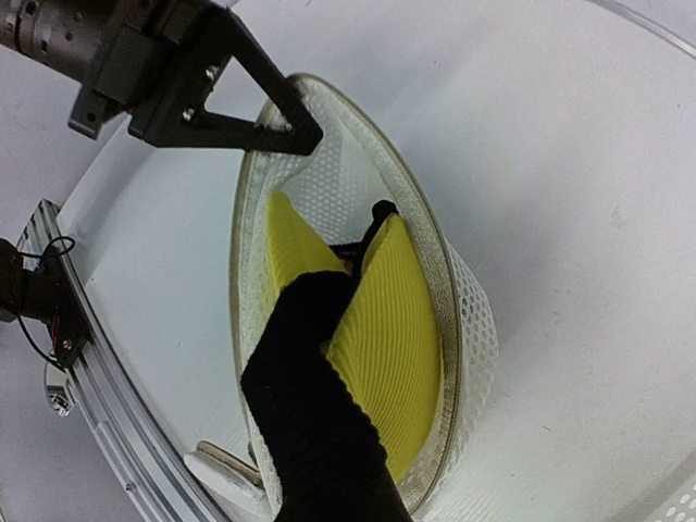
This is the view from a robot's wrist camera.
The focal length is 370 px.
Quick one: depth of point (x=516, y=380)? The z-distance from the camera to point (x=516, y=380) is 24.9 cm.
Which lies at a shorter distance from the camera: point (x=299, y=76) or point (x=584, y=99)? Depth-wise, of point (x=299, y=76) and point (x=584, y=99), the nearer is point (x=299, y=76).
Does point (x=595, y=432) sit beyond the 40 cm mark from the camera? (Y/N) N
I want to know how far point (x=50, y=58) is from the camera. Point (x=50, y=58) has a depth from the camera of 11.2 cm.
